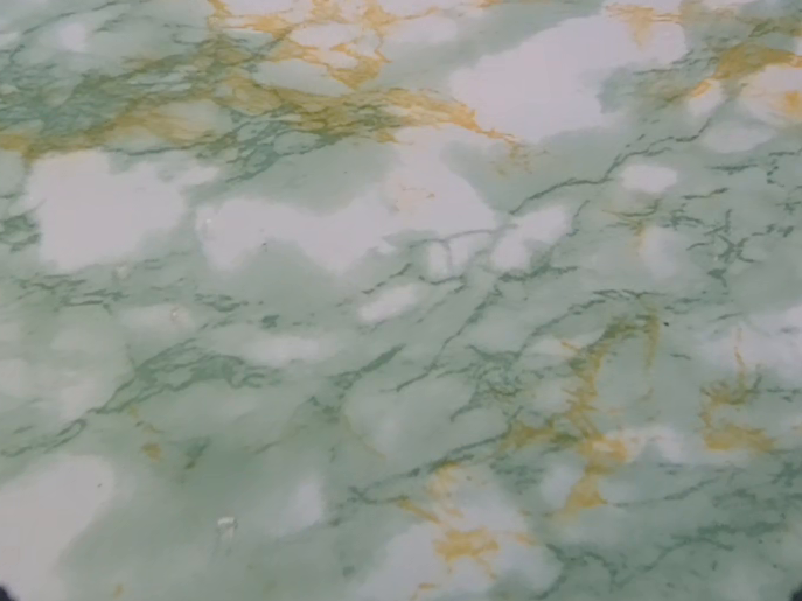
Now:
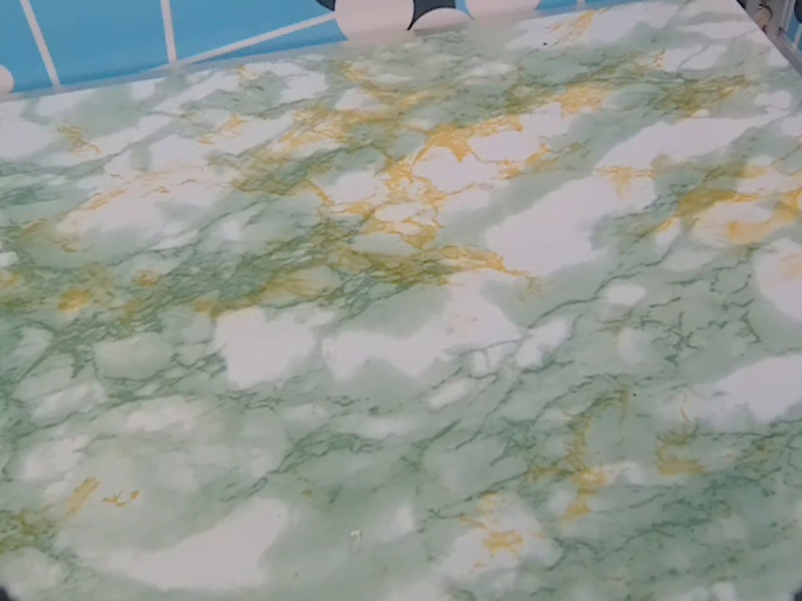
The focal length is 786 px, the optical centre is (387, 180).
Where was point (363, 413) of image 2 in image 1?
[253, 325]
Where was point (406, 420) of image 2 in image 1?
[321, 340]
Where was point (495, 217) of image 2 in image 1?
[465, 56]
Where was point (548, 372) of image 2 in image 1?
[539, 282]
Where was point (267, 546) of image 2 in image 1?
[74, 538]
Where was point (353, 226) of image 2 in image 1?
[257, 49]
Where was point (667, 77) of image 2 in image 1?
out of view
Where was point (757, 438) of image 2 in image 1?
out of view
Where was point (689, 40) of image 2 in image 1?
out of view
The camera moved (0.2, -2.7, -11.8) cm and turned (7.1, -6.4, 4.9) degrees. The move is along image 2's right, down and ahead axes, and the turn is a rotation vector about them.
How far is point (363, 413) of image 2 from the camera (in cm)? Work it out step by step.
Same point in image 1: (253, 325)
Lens distortion: small, but non-square pixels can throw off triangulation
Depth by eye ≈ 31.2 cm
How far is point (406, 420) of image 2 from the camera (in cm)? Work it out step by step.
Same point in image 1: (321, 340)
Lens distortion: small, but non-square pixels can throw off triangulation
Depth by eye ≈ 30.8 cm
